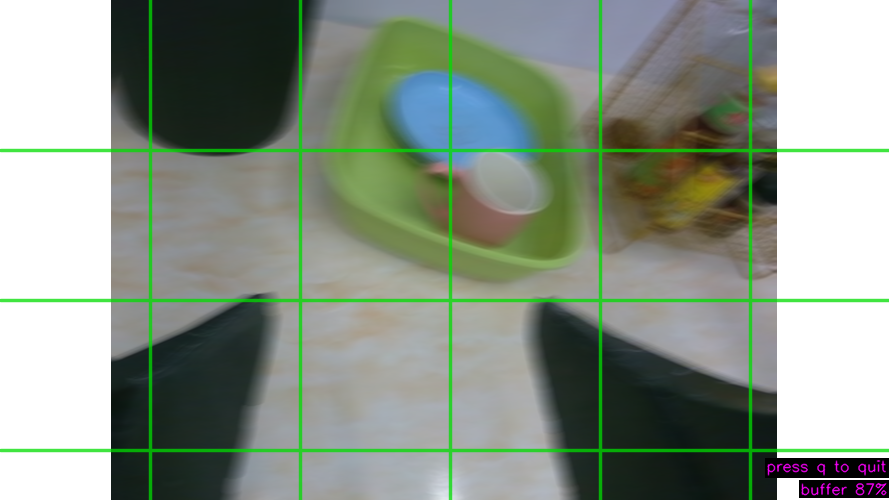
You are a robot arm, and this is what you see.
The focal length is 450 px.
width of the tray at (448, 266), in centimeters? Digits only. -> 28.0
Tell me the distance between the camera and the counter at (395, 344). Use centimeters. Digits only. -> 42.7
